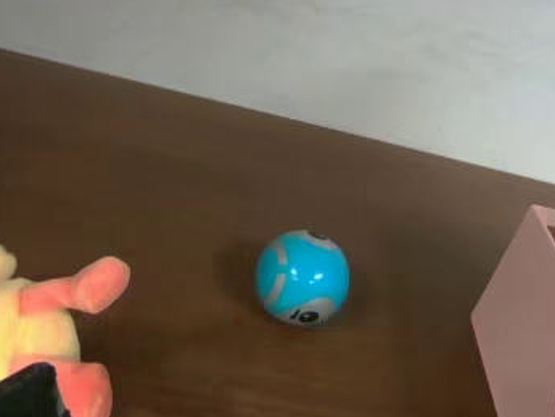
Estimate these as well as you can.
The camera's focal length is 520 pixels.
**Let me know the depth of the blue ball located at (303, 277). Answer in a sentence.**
From where the picture was taken, the blue ball located at (303, 277) is about 310 mm away.

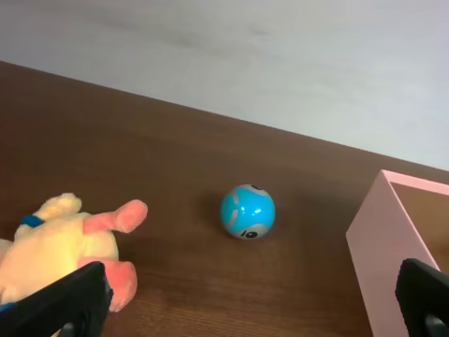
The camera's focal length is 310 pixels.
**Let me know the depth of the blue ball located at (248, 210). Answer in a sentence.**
From where the picture was taken, the blue ball located at (248, 210) is about 311 mm away.

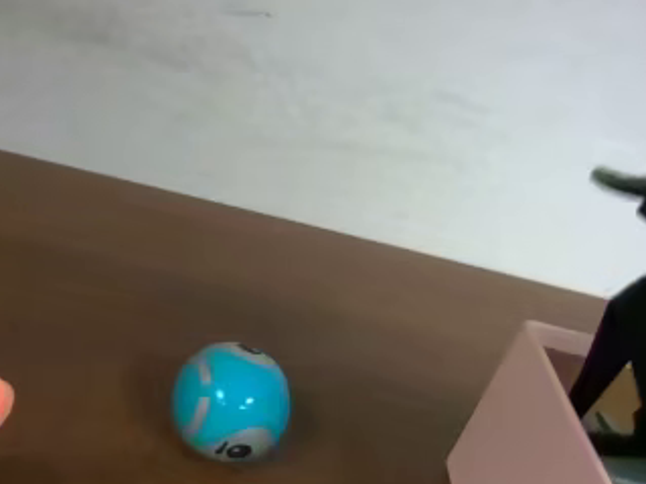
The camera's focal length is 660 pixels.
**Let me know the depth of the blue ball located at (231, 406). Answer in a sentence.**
From where the picture was taken, the blue ball located at (231, 406) is about 310 mm away.

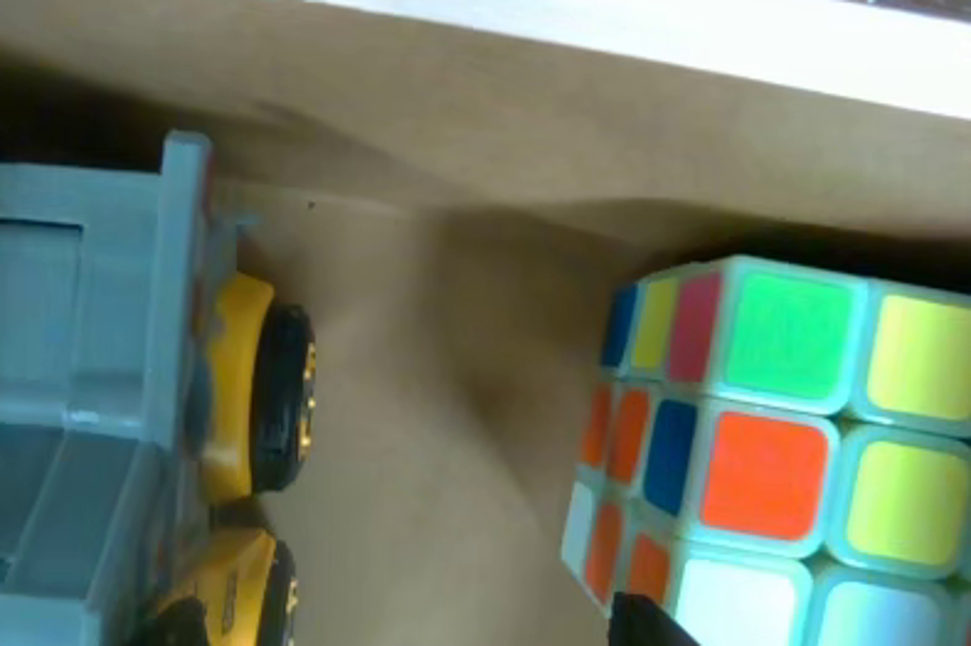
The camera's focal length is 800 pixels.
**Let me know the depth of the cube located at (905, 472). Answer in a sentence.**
From where the picture was taken, the cube located at (905, 472) is about 102 mm away.

